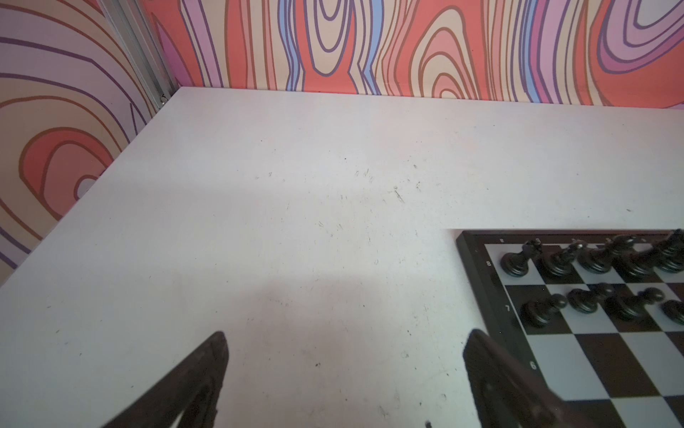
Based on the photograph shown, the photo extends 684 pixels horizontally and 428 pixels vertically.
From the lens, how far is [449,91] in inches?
16.52

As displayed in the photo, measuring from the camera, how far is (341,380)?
0.148 m

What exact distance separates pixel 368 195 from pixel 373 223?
34mm

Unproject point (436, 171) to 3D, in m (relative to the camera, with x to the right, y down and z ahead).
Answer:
(0.107, -0.041, 0.275)

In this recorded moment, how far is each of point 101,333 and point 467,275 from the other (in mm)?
265

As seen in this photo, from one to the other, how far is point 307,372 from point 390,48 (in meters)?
0.412

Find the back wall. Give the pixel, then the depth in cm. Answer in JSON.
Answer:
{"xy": [407, 45], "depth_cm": 37.3}

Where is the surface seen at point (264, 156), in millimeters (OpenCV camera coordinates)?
(-91, -58, 278)

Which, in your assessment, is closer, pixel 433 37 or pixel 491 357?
pixel 491 357

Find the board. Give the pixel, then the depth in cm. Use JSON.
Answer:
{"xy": [555, 356], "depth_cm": 14.7}

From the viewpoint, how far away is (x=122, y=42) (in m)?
0.335

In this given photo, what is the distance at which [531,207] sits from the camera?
247mm

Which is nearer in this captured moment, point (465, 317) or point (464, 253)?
point (465, 317)

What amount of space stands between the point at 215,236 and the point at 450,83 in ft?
1.383

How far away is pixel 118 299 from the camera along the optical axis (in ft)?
0.566

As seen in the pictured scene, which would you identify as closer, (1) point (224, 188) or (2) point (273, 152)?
(1) point (224, 188)

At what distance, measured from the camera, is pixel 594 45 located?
37.7 centimetres

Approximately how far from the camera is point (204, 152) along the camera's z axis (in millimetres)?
278

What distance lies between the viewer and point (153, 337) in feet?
0.519
